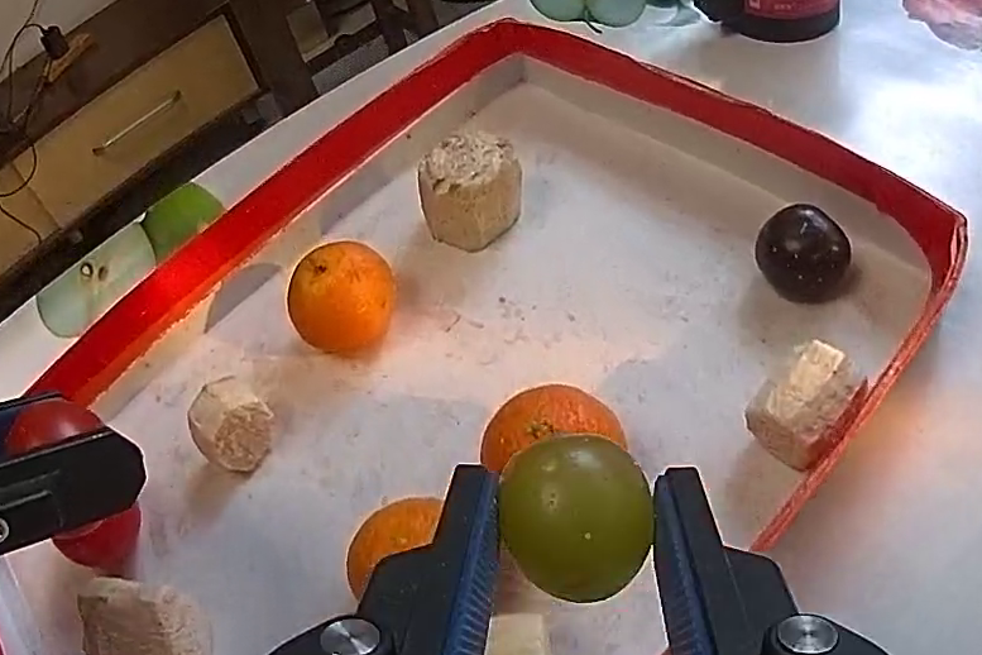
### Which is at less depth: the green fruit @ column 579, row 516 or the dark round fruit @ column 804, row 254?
green fruit

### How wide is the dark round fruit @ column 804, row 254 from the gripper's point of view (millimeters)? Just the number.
31

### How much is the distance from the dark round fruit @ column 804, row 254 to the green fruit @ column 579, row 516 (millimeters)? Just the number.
128

